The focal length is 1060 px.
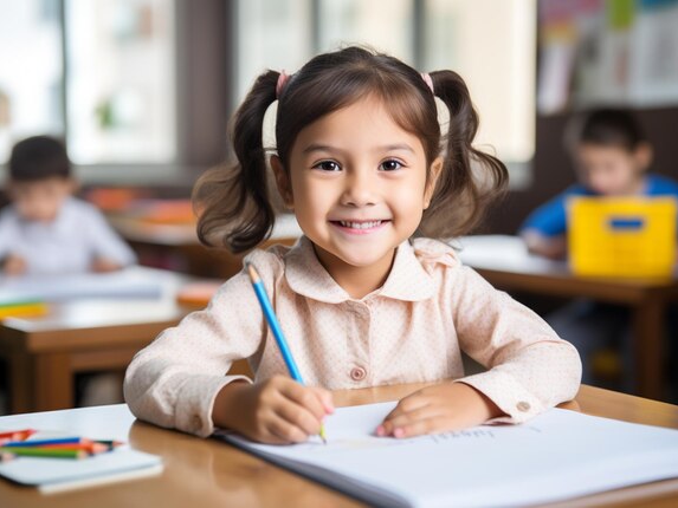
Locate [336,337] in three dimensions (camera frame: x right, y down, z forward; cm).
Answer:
(0, 10, 121)

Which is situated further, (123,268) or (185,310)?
(123,268)

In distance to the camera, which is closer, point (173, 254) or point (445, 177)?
point (445, 177)

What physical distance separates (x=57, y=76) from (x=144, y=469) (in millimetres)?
5061

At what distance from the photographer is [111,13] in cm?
586

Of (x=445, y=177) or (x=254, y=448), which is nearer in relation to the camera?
(x=254, y=448)

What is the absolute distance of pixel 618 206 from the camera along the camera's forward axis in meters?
2.73

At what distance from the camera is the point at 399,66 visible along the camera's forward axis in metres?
1.19

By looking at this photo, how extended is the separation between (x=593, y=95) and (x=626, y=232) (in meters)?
1.56

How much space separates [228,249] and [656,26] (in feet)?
9.65

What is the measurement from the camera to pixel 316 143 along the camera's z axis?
1.10m

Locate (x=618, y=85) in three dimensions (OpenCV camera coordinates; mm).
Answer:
(1063, -642, 4051)

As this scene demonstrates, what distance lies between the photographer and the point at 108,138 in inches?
231

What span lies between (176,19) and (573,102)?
2680 millimetres

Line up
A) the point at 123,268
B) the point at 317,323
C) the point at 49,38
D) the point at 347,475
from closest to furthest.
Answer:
the point at 347,475
the point at 317,323
the point at 123,268
the point at 49,38

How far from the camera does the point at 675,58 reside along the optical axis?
3.79m

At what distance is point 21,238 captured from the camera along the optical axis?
335cm

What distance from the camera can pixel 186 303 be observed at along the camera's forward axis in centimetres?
234

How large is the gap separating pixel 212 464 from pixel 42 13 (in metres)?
5.10

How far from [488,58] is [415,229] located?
375 cm

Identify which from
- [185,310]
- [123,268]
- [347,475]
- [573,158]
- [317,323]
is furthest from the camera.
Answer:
[573,158]

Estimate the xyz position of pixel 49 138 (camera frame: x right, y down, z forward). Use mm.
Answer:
(-932, -371, 3407)

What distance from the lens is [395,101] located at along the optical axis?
113 centimetres
